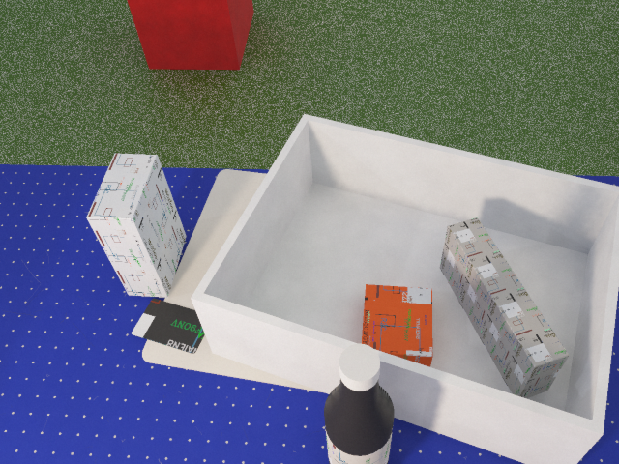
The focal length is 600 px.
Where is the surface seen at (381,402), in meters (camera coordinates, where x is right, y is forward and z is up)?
(0.058, 0.481, -0.138)

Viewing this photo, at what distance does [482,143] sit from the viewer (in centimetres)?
199.9

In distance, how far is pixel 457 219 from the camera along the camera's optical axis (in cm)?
80.4

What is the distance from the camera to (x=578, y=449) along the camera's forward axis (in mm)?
537

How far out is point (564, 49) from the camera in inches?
90.41

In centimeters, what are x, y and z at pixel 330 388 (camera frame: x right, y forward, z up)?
(2.3, 65.1, -17.0)

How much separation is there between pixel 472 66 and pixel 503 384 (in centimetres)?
184.0

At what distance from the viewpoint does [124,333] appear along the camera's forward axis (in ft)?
2.404

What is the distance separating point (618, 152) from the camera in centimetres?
193.8

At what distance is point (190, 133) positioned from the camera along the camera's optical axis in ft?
6.928

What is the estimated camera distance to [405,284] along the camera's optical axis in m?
0.745

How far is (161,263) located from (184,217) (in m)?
0.129

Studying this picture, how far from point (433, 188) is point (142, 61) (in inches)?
75.55

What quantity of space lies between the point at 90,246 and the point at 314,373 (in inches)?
14.81

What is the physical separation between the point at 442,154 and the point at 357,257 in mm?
170

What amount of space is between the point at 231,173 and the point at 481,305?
0.417 metres

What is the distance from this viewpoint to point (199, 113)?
2.177 meters

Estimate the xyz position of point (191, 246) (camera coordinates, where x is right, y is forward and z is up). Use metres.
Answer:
(-0.157, 0.808, -0.019)
